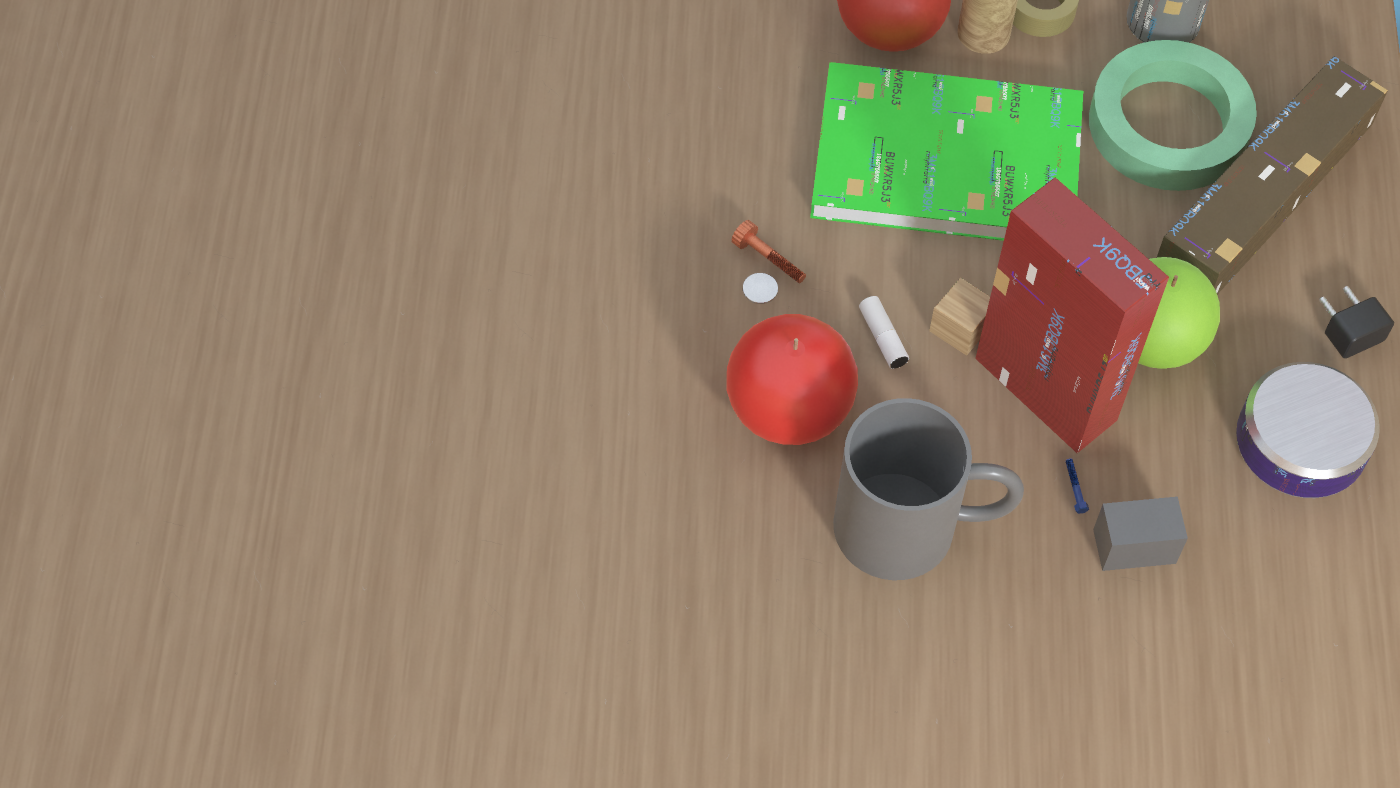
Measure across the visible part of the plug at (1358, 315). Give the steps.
True span ~ 3.9 cm
Edge pixels: (1325, 331), (1381, 306)
Apparent span = sqrt((1381 - 1325)**2 + (331 - 306)**2) = 61 px
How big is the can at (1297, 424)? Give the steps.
True span ~ 8.4 cm
Edge pixels: (1246, 399), (1368, 460)
Apparent span = sqrt((1368 - 1246)**2 + (460 - 399)**2) = 136 px
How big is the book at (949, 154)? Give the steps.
True span ~ 17.7 cm
Edge pixels: (820, 140), (1078, 169)
Apparent span = sqrt((1078 - 820)**2 + (169 - 140)**2) = 260 px
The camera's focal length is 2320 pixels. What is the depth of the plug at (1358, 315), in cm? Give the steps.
Distance from the camera = focal length * true span / apparent span = 2320 * 3.9 / 61 = 148.3 cm
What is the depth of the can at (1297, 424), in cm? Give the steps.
Distance from the camera = focal length * true span / apparent span = 2320 * 8.4 / 136 = 143.3 cm
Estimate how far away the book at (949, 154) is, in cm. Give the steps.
Distance from the camera = focal length * true span / apparent span = 2320 * 17.7 / 260 = 157.9 cm
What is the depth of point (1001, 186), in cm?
157.4
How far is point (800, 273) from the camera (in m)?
1.541
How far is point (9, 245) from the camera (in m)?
1.556
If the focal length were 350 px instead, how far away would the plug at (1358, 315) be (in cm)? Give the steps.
Distance from the camera = focal length * true span / apparent span = 350 * 3.9 / 61 = 22.4 cm
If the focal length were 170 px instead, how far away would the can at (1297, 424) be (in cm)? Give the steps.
Distance from the camera = focal length * true span / apparent span = 170 * 8.4 / 136 = 10.5 cm
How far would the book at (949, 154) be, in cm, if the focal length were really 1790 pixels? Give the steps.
Distance from the camera = focal length * true span / apparent span = 1790 * 17.7 / 260 = 121.9 cm
